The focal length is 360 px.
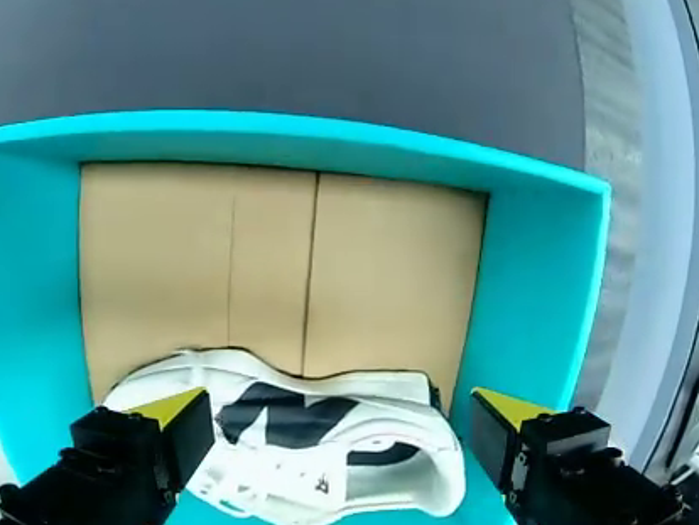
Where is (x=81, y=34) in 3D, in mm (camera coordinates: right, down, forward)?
(-253, -217, 214)

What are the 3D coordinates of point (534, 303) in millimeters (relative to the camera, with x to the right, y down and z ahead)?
(127, 28, 220)

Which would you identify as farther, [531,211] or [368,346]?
[368,346]

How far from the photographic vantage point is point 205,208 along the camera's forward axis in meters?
0.259

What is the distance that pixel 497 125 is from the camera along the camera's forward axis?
28.8cm

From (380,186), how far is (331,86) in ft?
0.298

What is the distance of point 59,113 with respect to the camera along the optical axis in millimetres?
225

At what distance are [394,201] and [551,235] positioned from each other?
0.125 meters

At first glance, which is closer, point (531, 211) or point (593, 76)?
point (531, 211)

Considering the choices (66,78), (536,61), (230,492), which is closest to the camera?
(230,492)

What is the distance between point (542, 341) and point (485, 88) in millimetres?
223

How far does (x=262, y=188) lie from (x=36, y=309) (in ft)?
0.669

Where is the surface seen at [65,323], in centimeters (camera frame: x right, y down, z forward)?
(-23.8, 5.2, 22.6)

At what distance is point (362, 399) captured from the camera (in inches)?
10.00

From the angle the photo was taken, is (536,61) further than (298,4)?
Yes

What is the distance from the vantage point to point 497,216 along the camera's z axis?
27.6 cm

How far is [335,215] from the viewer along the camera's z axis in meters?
0.274

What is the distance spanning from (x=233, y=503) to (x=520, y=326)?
23.5 centimetres

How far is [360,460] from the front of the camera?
0.850 feet

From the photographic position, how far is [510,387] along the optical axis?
233 millimetres

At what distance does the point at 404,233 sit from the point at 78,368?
0.316 m

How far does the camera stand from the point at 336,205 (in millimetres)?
273

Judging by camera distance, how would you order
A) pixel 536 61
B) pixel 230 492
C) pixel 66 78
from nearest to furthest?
pixel 230 492 < pixel 66 78 < pixel 536 61
